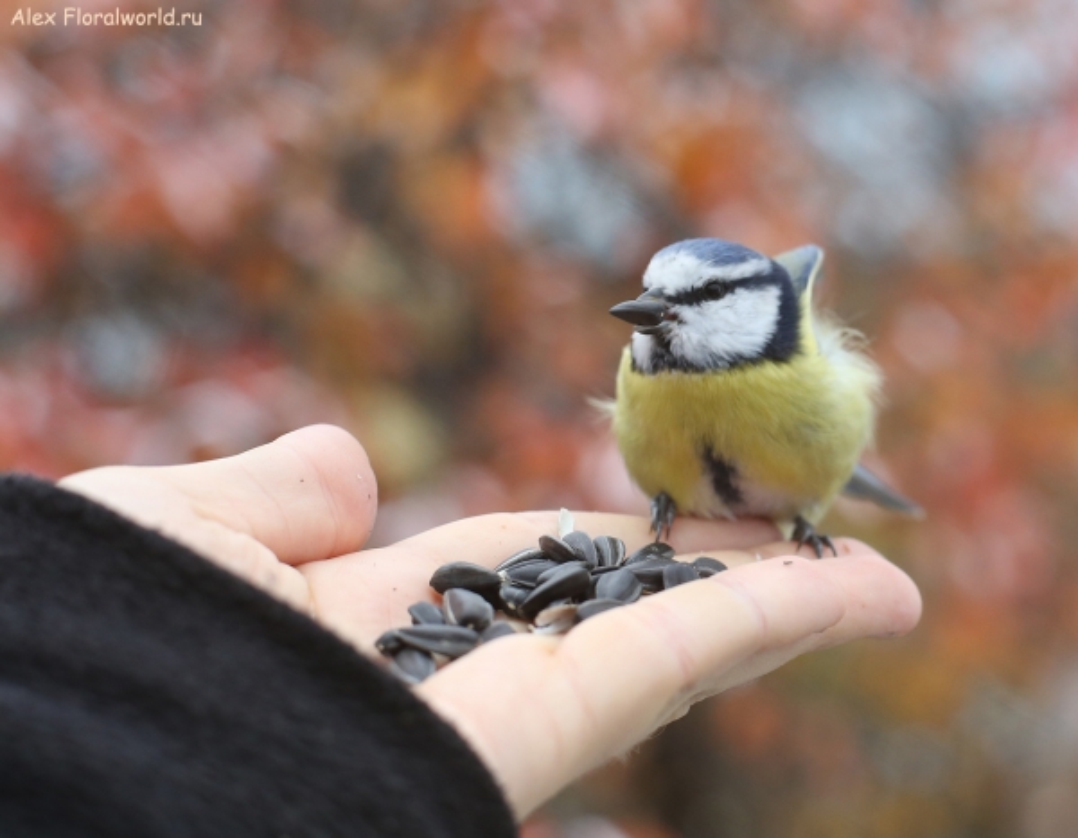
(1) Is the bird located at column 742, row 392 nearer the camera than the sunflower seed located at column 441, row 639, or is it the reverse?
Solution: The sunflower seed is the nearer one.
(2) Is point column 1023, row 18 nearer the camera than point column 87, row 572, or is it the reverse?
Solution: Point column 87, row 572 is the nearer one.
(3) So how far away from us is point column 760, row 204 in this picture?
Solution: About 13.1 in.
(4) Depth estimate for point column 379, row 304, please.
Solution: Looks like 13.3 in.
